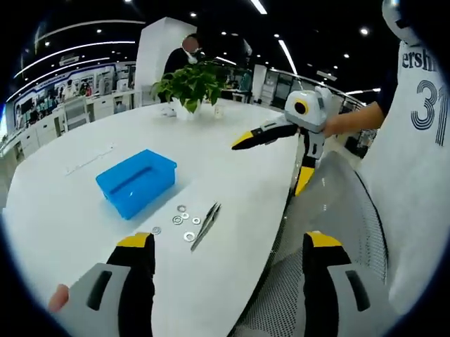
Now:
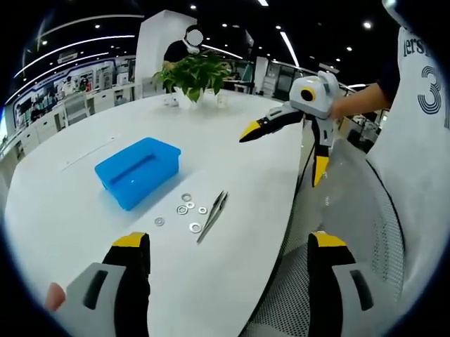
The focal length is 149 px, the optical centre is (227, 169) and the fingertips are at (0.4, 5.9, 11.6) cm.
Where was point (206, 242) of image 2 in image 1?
[199, 250]
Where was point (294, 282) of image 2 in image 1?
[281, 289]
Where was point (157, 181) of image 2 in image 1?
[154, 192]
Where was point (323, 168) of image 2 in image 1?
[307, 178]
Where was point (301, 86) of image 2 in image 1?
[296, 98]
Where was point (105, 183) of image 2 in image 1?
[105, 193]
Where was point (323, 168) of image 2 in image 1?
[306, 179]
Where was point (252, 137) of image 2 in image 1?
[244, 146]
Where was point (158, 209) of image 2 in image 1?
[155, 219]
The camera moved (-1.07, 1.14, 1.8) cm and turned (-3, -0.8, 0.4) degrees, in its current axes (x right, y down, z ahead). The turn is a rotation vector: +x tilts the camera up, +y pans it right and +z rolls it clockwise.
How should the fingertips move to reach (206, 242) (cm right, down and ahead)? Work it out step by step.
In image 1: (199, 250)
Lens distortion: too large to triangulate
Estimated depth ≈ 20.6 cm
Right of the camera ≈ -3.2 cm
Down from the camera ≈ 11.0 cm
From the fingertips = (right, down, depth) - fingertips = (-3.2, 11.0, 20.6) - (0.4, 5.9, 11.6) = (-3.6, 5.1, 9.0) cm
Would closing now pinch that exact spot? no
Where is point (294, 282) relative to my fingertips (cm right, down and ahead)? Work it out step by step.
In image 1: (281, 289)
Lens distortion: too large to triangulate
Estimated depth ≈ 15.7 cm
Right of the camera ≈ 9.9 cm
Down from the camera ≈ 16.8 cm
From the fingertips = (right, down, depth) - fingertips = (9.9, 16.8, 15.7) - (0.4, 5.9, 11.6) = (9.5, 10.9, 4.1) cm
Would closing now pinch that exact spot? no
